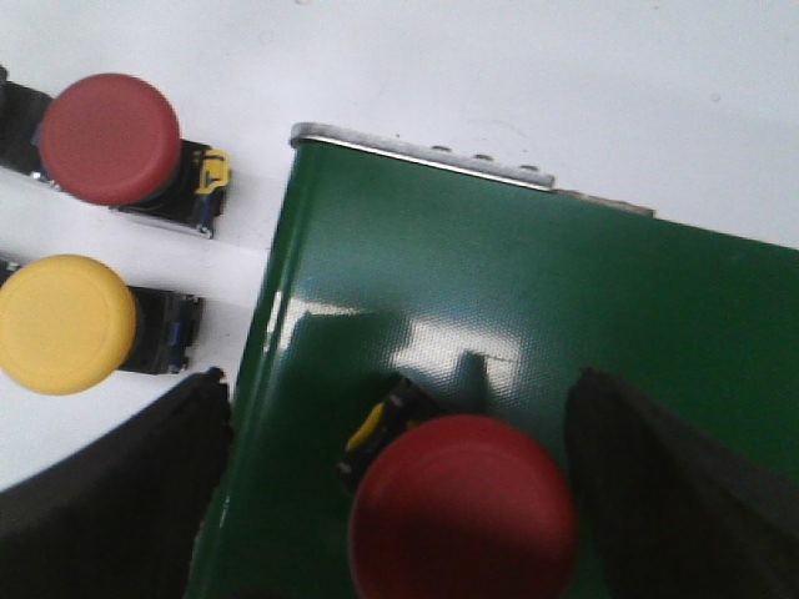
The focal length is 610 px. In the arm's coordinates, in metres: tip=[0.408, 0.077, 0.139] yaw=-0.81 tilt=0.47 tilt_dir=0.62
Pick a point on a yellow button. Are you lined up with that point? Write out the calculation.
Yellow button: pixel (68, 308)
Spot straight below the gripper: (398, 449)
Error right in the image ≈ -0.086 m
Error up in the image ≈ 0.025 m
Image right, in the arm's axes = (cos(yaw), sin(yaw)) = (cos(-0.81), sin(-0.81)) = (0.689, -0.724)
Image up, in the arm's axes = (-sin(yaw), cos(yaw)) = (0.724, 0.689)
Move = error right * image right + error up * image up = -0.086 * (0.689, -0.724) + 0.025 * (0.724, 0.689) = (-0.041, 0.079) m
Goal = tip + move = (0.408, 0.077) + (-0.041, 0.079) = (0.367, 0.156) m
Length of the move = sqrt((-0.041)^2 + 0.079^2) = 0.089 m
Lined up (within 0.02 m)? 0.089 >= 0.02, so no
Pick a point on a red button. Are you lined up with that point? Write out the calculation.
Red button: pixel (109, 140)
Spot straight below the gripper: (398, 449)
Error right in the image ≈ -0.080 m
Error up in the image ≈ 0.074 m
Image right, in the arm's axes = (cos(yaw), sin(yaw)) = (cos(-0.81), sin(-0.81)) = (0.689, -0.724)
Image up, in the arm's axes = (-sin(yaw), cos(yaw)) = (0.724, 0.689)
Move = error right * image right + error up * image up = -0.080 * (0.689, -0.724) + 0.074 * (0.724, 0.689) = (-0.002, 0.109) m
Goal = tip + move = (0.408, 0.077) + (-0.002, 0.109) = (0.406, 0.186) m
Length of the move = sqrt((-0.002)^2 + 0.109^2) = 0.109 m
Lined up (within 0.02 m)? 0.109 >= 0.02, so no
